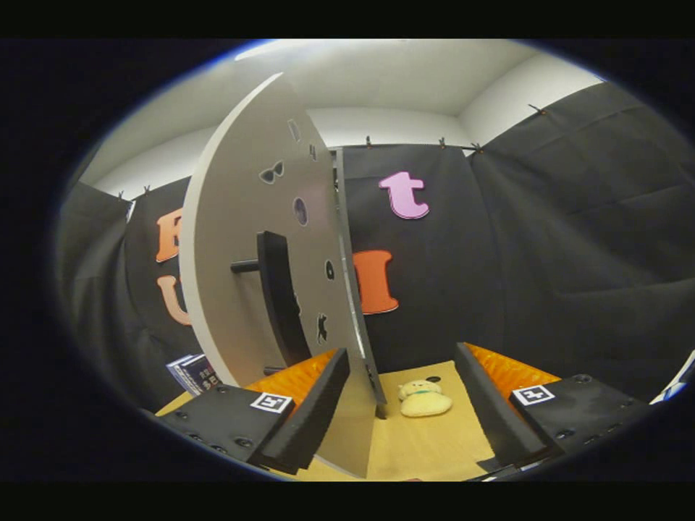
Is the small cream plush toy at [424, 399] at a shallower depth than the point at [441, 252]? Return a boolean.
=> true
